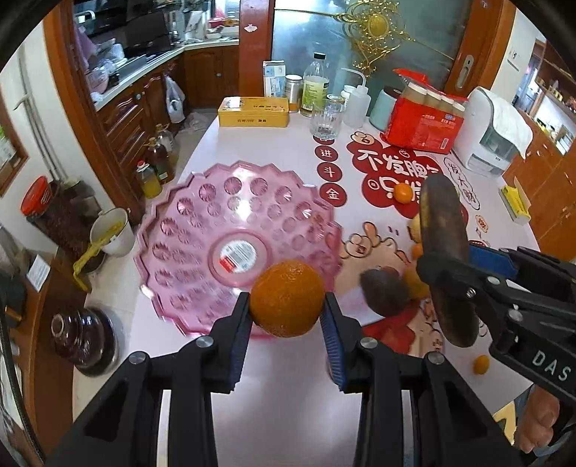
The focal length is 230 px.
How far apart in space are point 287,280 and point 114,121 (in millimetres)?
1347

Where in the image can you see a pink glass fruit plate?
[195,228]

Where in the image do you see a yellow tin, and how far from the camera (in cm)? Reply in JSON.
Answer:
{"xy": [253, 112], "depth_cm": 51.4}

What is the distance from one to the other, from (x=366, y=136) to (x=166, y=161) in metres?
1.271

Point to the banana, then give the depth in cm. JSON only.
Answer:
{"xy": [444, 228], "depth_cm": 10.8}

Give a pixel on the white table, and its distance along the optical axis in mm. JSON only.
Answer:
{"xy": [269, 149], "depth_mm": 491}

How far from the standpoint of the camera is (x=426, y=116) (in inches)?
18.88

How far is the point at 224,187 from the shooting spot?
357mm

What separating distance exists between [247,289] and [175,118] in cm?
167.7

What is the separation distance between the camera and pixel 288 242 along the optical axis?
0.342 m

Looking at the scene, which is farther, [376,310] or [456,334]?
[376,310]

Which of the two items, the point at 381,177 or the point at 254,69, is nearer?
the point at 381,177

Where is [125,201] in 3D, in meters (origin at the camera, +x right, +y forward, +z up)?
(-0.891, 1.023, 0.184)

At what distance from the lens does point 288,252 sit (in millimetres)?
335

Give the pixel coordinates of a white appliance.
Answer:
(490, 134)

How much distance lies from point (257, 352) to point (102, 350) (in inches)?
36.46

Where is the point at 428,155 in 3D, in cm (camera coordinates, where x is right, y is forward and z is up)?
(43.4, 58.2, 24.5)

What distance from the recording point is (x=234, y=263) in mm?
326

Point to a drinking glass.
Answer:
(325, 120)

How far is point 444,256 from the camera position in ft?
0.336

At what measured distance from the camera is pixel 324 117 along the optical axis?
0.494 m

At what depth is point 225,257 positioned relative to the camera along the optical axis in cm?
33.0

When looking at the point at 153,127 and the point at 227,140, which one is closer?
the point at 227,140
